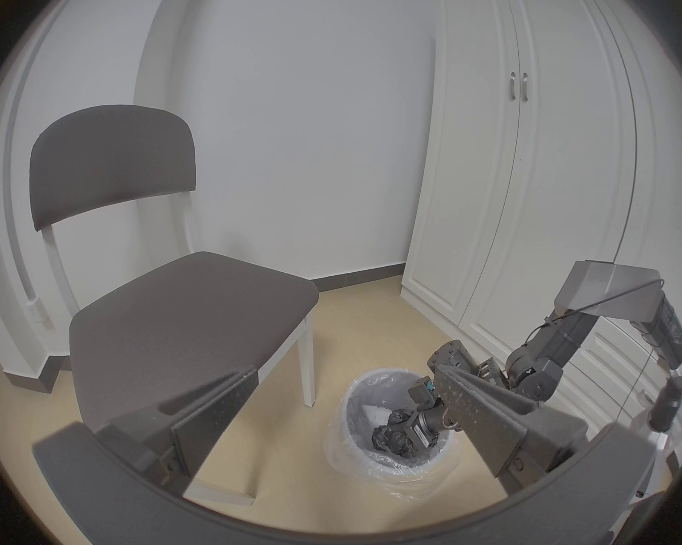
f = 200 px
- depth order the spot at pixel 243,167 vs the spot at pixel 274,251 - farther: The spot at pixel 274,251
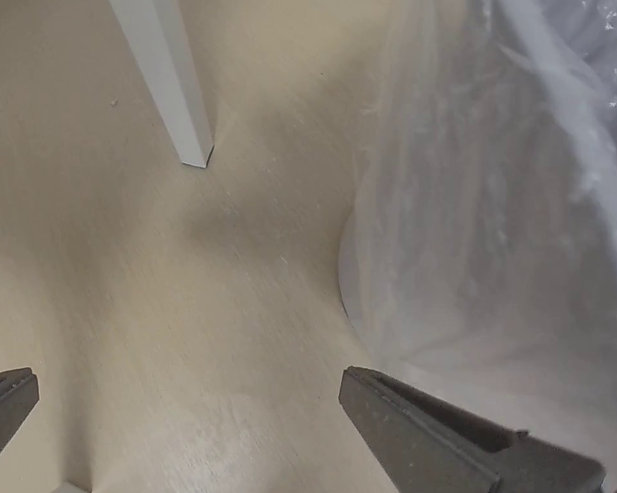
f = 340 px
- depth order the spot at pixel 294,217 vs the spot at pixel 259,416 - farther: The spot at pixel 294,217
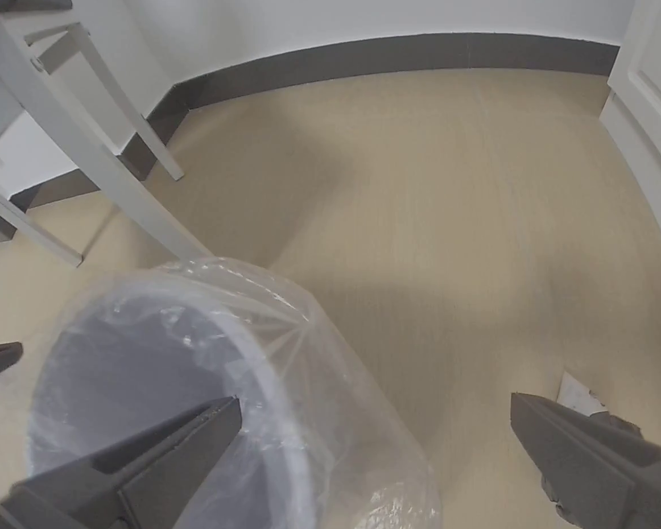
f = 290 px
- depth order the spot at pixel 348,328 vs the spot at pixel 334,85 - farther: The spot at pixel 334,85
